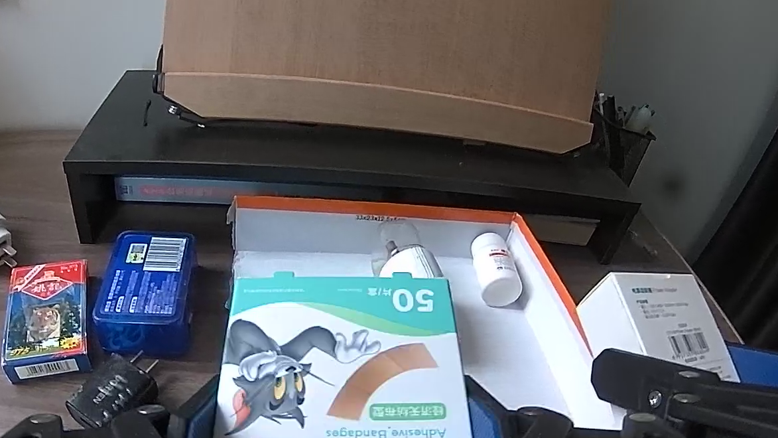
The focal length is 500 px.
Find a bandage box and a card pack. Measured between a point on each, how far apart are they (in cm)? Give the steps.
Bandage box: at (339, 403), depth ≈ 12.4 cm
Card pack: at (47, 324), depth ≈ 27.2 cm
Offset across the image ≈ 18.6 cm
Depth offset = 27.2 − 12.4 = 14.8 cm
Total distance = √(offset across the image² + depth offset²) = √(18.6² + 14.8²) = 23.8 cm
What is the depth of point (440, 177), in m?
0.36
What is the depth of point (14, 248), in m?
0.34
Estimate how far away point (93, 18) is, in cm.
42.7
